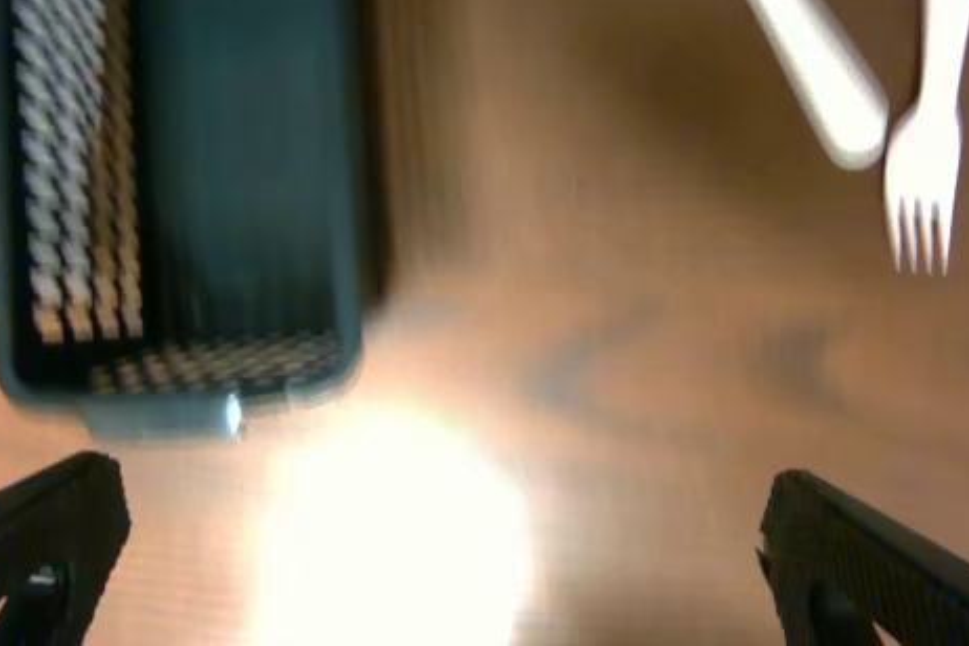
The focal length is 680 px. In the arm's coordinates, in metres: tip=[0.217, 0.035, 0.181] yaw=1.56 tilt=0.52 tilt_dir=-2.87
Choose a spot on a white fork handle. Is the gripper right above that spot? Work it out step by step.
White fork handle: pixel (951, 30)
Going straight down, the gripper lands at: (514, 382)
Error right in the picture ≈ 0.173 m
Error up in the picture ≈ 0.141 m
Picture right, in the arm's axes = (cos(yaw), sin(yaw)) = (cos(1.56), sin(1.56)) = (0.011, 1.000)
Picture up, in the arm's axes = (-sin(yaw), cos(yaw)) = (-1.000, 0.011)
Move = error right × picture right + error up × picture up = 0.173 × (0.011, 1.000) + 0.141 × (-1.000, 0.011) = (-0.139, 0.175) m
Target = tip + move = (0.217, 0.035) + (-0.139, 0.175) = (0.078, 0.210) m
Distance to move = √((-0.139)² + 0.175²) = 0.223 m
Lined up (within 0.02 m)? 0.223 ≥ 0.02, so no
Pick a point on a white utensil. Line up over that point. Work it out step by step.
White utensil: pixel (837, 91)
Going straight down, the gripper lands at: (514, 382)
Error right in the picture ≈ 0.131 m
Error up in the picture ≈ 0.118 m
Picture right, in the arm's axes = (cos(yaw), sin(yaw)) = (cos(1.56), sin(1.56)) = (0.011, 1.000)
Picture up, in the arm's axes = (-sin(yaw), cos(yaw)) = (-1.000, 0.011)
Move = error right × picture right + error up × picture up = 0.131 × (0.011, 1.000) + 0.118 × (-1.000, 0.011) = (-0.117, 0.132) m
Target = tip + move = (0.217, 0.035) + (-0.117, 0.132) = (0.100, 0.167) m
Distance to move = √((-0.117)² + 0.132²) = 0.176 m
Already lined up (within 0.02 m)? 0.176 ≥ 0.02, so no
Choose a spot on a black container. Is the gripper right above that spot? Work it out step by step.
Black container: pixel (181, 59)
Going straight down, the gripper lands at: (514, 382)
Error right in the picture ≈ -0.153 m
Error up in the picture ≈ 0.146 m
Picture right, in the arm's axes = (cos(yaw), sin(yaw)) = (cos(1.56), sin(1.56)) = (0.011, 1.000)
Picture up, in the arm's axes = (-sin(yaw), cos(yaw)) = (-1.000, 0.011)
Move = error right × picture right + error up × picture up = -0.153 × (0.011, 1.000) + 0.146 × (-1.000, 0.011) = (-0.148, -0.151) m
Target = tip + move = (0.217, 0.035) + (-0.148, -0.151) = (0.069, -0.116) m
Distance to move = √((-0.148)² + (-0.151)²) = 0.211 m
Lined up (within 0.02 m)? 0.211 ≥ 0.02, so no
